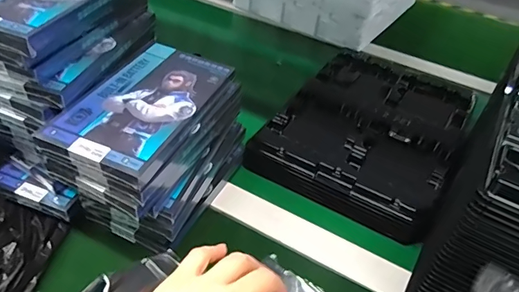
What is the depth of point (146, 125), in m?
0.37
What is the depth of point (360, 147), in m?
0.53
